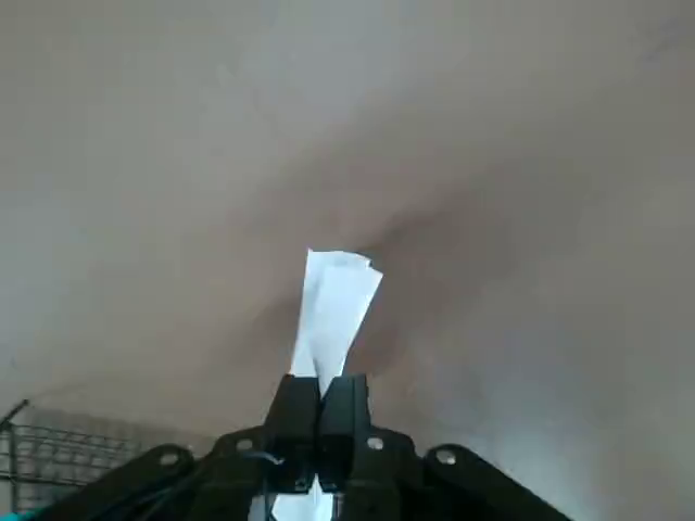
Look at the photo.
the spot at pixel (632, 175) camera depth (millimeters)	266
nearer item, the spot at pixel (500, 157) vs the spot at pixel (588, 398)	spot at pixel (500, 157)
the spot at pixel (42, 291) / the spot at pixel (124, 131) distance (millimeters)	131
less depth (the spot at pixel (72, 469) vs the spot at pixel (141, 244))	spot at pixel (141, 244)
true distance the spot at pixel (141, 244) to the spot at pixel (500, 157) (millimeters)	240
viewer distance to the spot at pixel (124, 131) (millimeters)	255
